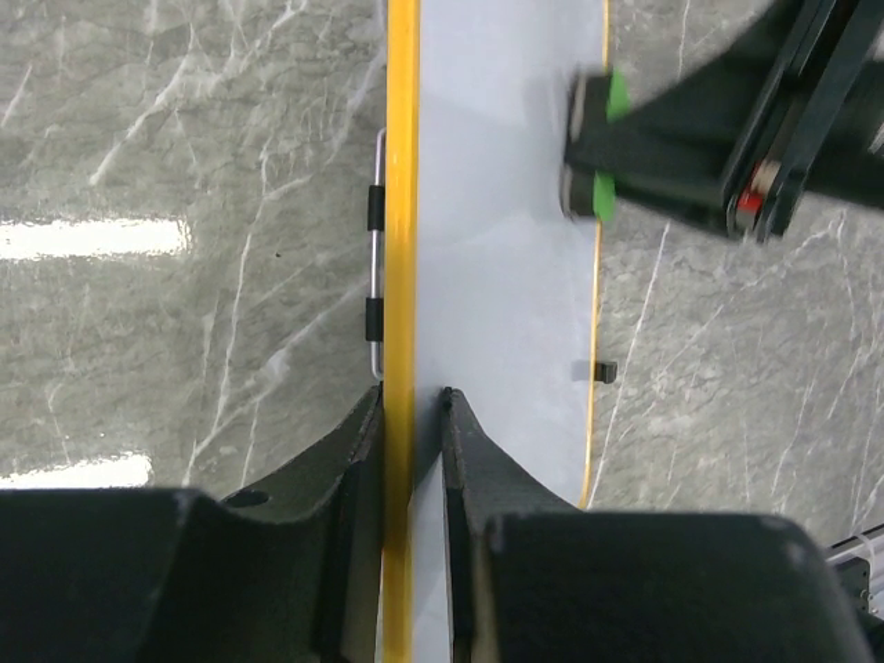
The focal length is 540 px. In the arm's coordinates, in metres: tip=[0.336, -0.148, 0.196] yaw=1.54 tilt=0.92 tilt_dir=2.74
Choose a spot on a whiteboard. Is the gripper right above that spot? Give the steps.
Whiteboard: at (497, 249)
Spot straight below the gripper: (296, 350)
Offset right in the image ~ 0.041 m
Offset up in the image ~ 0.046 m
Image right, in the arm's axes = (cos(yaw), sin(yaw)) = (cos(1.54), sin(1.54)) = (0.031, 1.000)
Image up, in the arm's axes = (-sin(yaw), cos(yaw)) = (-1.000, 0.031)
Move = offset right * image right + offset up * image up = 0.041 * (0.031, 1.000) + 0.046 * (-1.000, 0.031) = (-0.045, 0.042) m
Goal = tip + move = (0.336, -0.148) + (-0.045, 0.042) = (0.291, -0.106) m
Length of the move = sqrt((-0.045)**2 + 0.042**2) = 0.062 m
Lined up (within 0.02 m)? 0.062 >= 0.02, so no
